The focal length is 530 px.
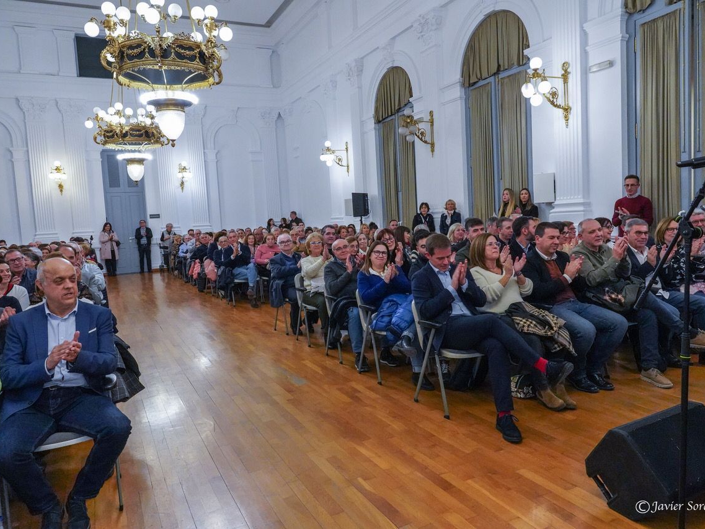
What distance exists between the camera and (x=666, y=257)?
2138mm

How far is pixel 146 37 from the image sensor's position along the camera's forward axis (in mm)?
5364

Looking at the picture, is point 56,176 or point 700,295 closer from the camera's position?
point 700,295

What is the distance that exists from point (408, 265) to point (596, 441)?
2645mm

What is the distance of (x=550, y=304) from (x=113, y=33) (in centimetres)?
515

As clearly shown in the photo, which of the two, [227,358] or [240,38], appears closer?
[227,358]

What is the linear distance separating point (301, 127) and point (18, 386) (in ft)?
46.5

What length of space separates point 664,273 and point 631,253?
15.1 inches

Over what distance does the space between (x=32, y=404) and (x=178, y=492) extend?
84 centimetres

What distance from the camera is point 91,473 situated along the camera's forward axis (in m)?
2.42

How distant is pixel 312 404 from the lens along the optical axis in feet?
12.7

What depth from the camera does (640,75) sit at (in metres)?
6.37

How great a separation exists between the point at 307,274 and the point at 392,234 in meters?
0.99

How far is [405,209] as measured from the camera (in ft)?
36.9

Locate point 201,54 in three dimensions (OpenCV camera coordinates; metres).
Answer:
(-1.62, -2.24, 5.61)

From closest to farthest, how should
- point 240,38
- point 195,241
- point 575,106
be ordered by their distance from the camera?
1. point 575,106
2. point 195,241
3. point 240,38

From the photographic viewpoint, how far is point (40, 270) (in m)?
2.54

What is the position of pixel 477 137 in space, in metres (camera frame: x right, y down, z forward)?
(2.13, -2.15, 8.95)

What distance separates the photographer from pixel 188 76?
5.74m

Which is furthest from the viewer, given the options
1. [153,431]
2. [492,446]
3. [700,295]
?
[700,295]

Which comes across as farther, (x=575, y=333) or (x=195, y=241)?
(x=195, y=241)

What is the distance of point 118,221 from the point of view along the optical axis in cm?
1560

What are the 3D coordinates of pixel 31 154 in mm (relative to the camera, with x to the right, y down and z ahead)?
(-8572, -2934, 14017)
